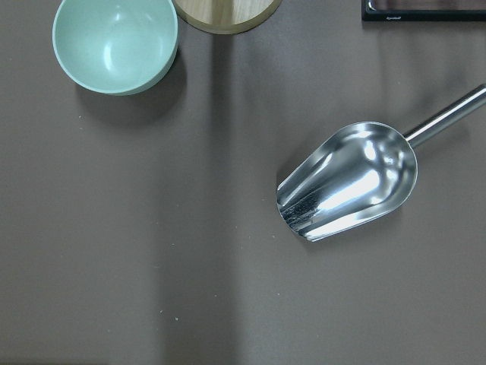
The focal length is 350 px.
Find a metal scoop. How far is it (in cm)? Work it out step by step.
Pixel: (360, 175)
Endpoints: (372, 121), (403, 201)
Size in pixels = sqrt((403 - 372)^2 + (201 - 121)^2) = 86 px
True size ≈ 8.8 cm
Distance from the camera = focal length * true size / size in pixels = 350 * 8.8 / 86 = 35.8 cm
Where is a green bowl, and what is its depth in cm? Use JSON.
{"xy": [115, 46], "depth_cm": 41.7}
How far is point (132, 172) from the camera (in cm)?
41.3
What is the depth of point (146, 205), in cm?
40.9
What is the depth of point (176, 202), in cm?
40.7
